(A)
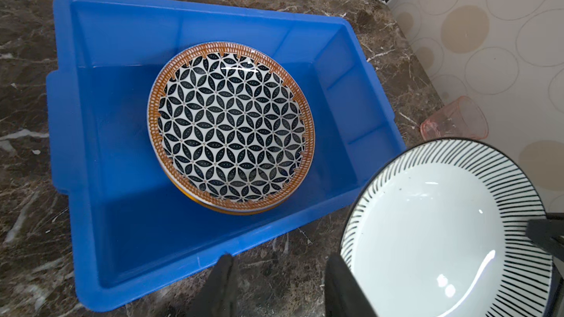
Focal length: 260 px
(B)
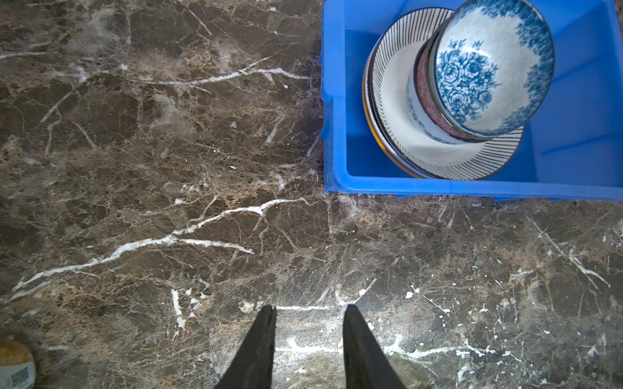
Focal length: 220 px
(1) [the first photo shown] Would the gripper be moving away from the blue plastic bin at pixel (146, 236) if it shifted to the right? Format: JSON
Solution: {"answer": true}
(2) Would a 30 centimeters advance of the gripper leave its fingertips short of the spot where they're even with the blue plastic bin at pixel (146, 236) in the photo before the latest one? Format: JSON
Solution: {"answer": false}
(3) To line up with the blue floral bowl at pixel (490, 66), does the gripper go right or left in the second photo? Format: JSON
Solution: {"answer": "right"}
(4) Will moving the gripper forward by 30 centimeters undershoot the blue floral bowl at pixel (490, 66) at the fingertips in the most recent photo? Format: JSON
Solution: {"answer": false}
